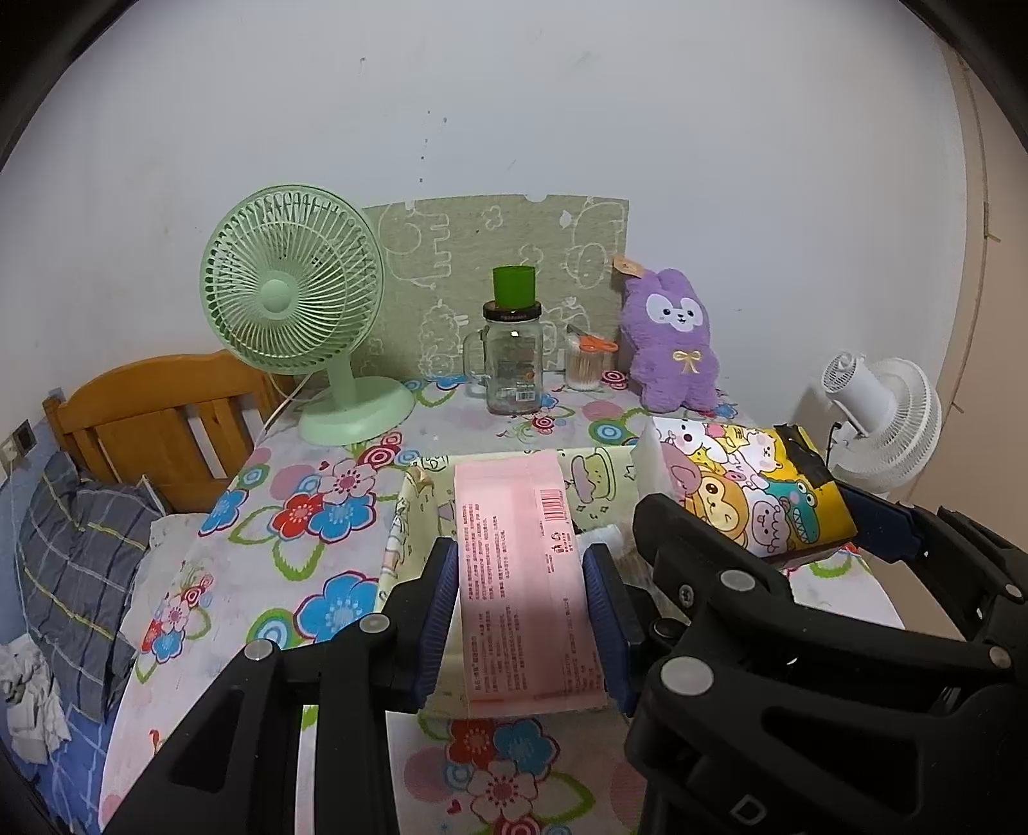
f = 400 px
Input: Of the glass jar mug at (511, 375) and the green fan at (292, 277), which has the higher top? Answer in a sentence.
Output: It's the green fan.
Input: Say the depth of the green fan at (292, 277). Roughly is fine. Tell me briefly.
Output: Approximately 12 inches.
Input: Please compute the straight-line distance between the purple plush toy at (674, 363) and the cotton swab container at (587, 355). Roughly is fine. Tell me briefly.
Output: Around 5 inches.
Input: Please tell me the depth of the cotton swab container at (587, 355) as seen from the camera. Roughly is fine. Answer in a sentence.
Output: I'd estimate 21 inches.
